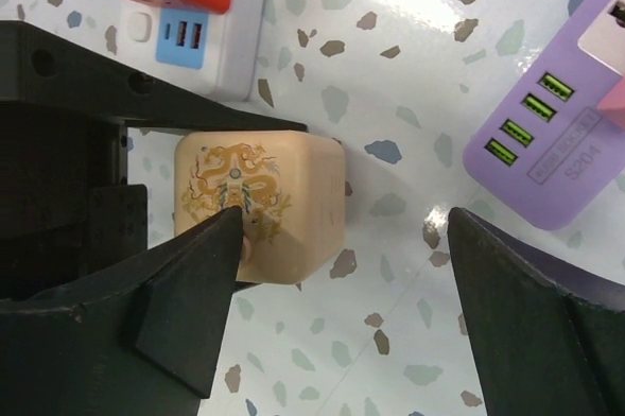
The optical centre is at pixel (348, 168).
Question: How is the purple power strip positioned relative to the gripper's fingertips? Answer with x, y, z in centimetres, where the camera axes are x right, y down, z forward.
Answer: (8.6, -2.3, 0.4)

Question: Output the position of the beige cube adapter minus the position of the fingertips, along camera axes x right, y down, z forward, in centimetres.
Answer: (-2.1, -1.5, 0.0)

